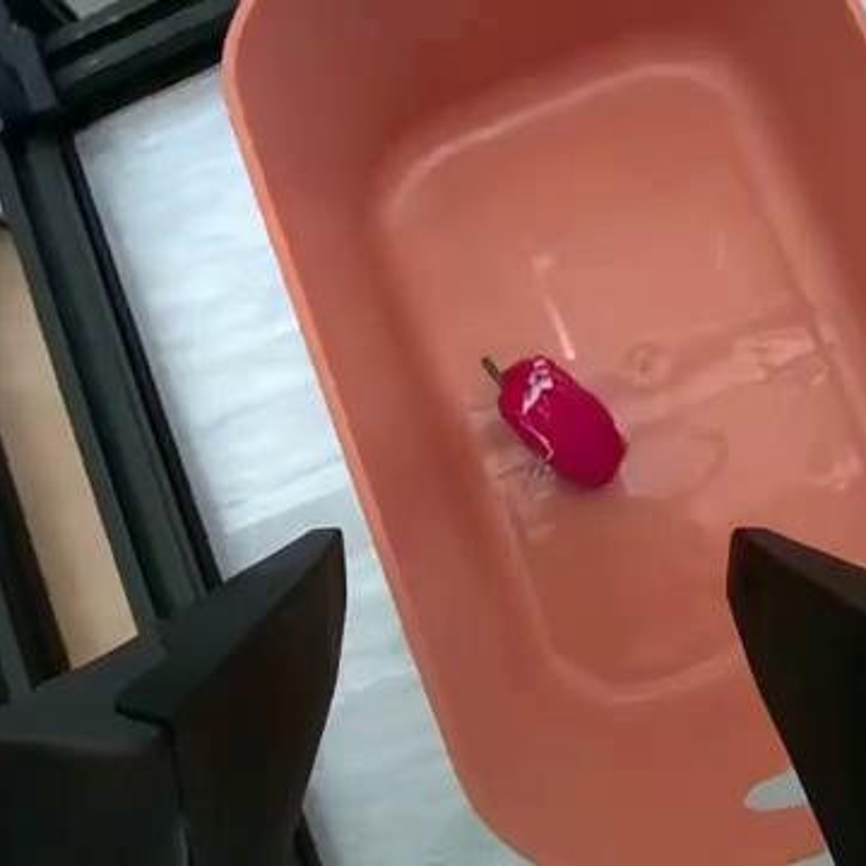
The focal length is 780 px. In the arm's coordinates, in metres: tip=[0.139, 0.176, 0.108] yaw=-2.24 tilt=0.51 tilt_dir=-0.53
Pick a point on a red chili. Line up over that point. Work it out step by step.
Red chili: pixel (552, 410)
Going straight down, the gripper lands at: (535, 568)
Gap right in the image ≈ 0.006 m
Gap up in the image ≈ 0.043 m
Image right, in the arm's axes = (cos(yaw), sin(yaw)) = (cos(-2.24), sin(-2.24)) = (-0.620, -0.784)
Image up, in the arm's axes = (-sin(yaw), cos(yaw)) = (0.784, -0.620)
Move = gap right × image right + gap up × image up = 0.006 × (-0.620, -0.784) + 0.043 × (0.784, -0.620) = (0.030, -0.031) m
New position = tip + move = (0.139, 0.176) + (0.030, -0.031) = (0.169, 0.145) m
Distance to move = √(0.030² + (-0.031)²) = 0.043 m
Lined up before moving (within 0.02 m)? 0.043 ≥ 0.02, so no
